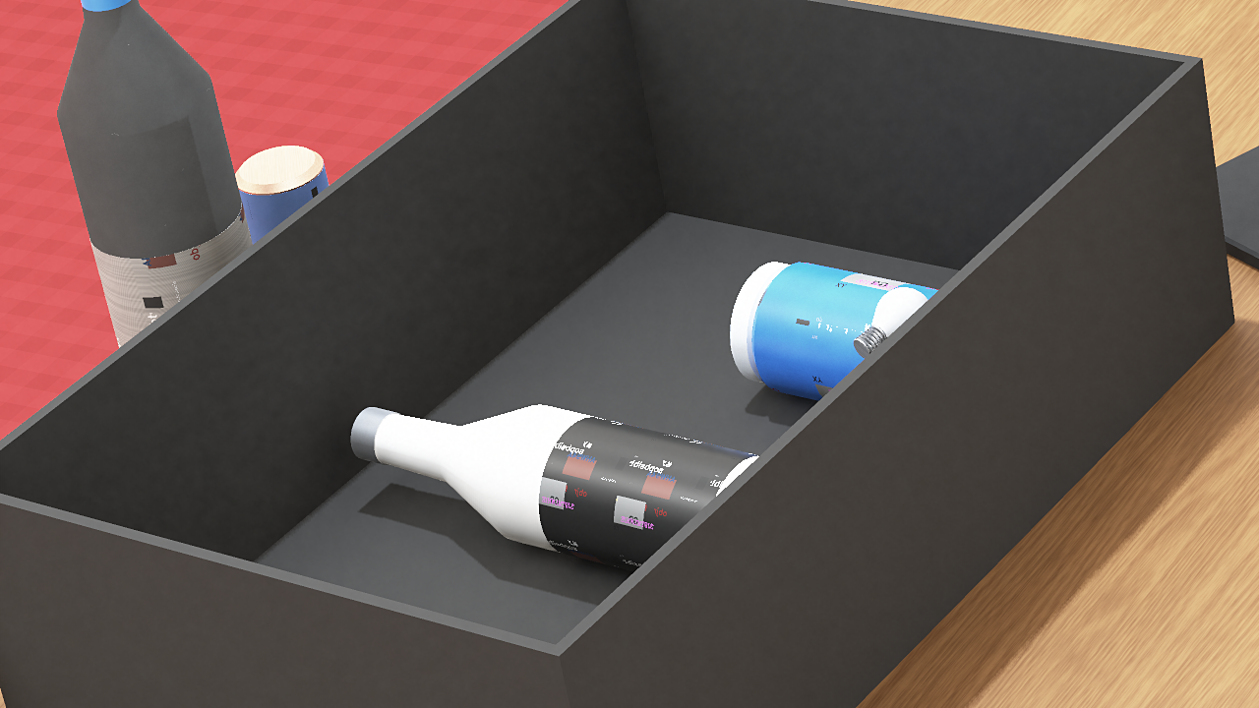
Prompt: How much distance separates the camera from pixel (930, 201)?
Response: 2.7 metres.

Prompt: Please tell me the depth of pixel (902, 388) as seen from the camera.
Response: 2.3 metres.

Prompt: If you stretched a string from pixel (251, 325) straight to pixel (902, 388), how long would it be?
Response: 0.4 metres.

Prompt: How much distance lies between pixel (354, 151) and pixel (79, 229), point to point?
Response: 0.3 metres.

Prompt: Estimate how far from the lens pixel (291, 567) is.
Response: 2.5 metres.

